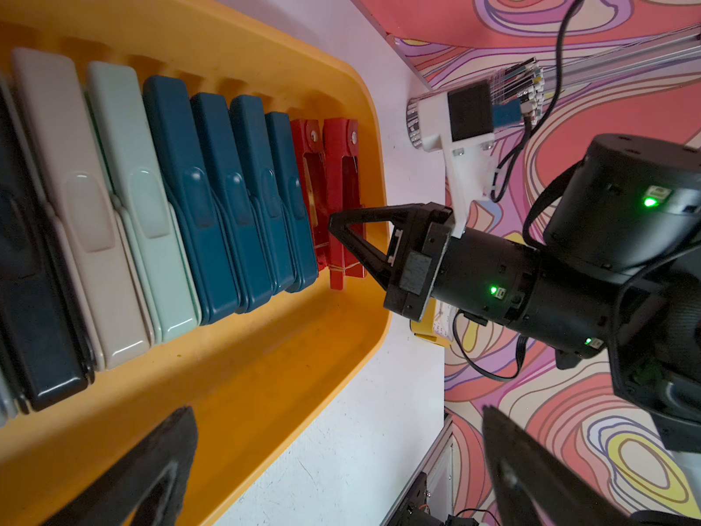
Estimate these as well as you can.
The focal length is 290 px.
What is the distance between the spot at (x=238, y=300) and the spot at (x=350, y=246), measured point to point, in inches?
4.1
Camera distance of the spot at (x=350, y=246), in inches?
10.2
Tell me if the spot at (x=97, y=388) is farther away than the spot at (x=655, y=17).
no
